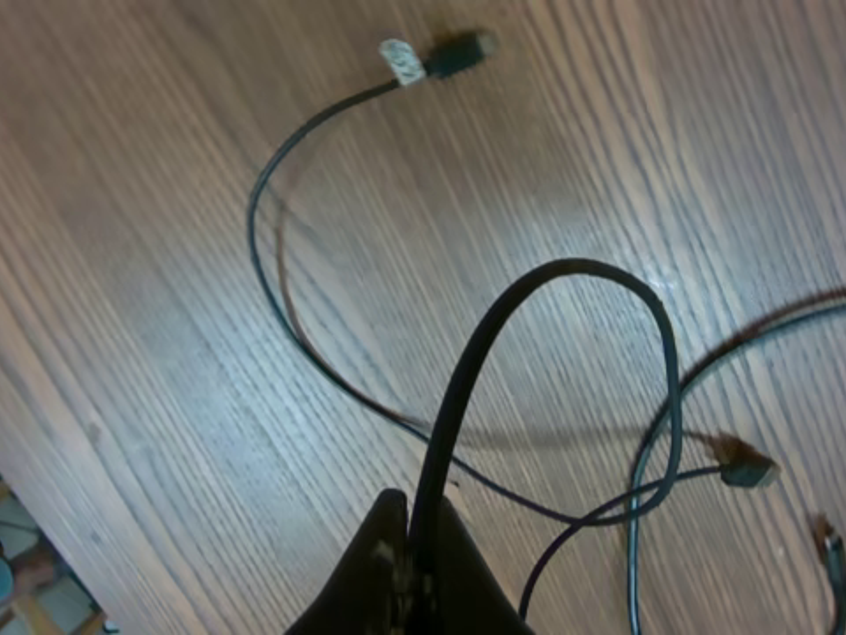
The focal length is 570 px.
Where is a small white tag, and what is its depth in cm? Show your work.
Location: (397, 53)
Edge pixels: (390, 40), (415, 80)
Span in pixels = √((415 − 390)² + (80 − 40)²) = 47 px
Actual span ≈ 1.9 cm
Distance from the camera = focal length × actual span ÷ span in pixels = 570 × 1.9 ÷ 47 = 23.0 cm
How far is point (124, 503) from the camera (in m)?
0.34
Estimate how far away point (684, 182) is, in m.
0.24
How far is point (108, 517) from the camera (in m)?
0.35
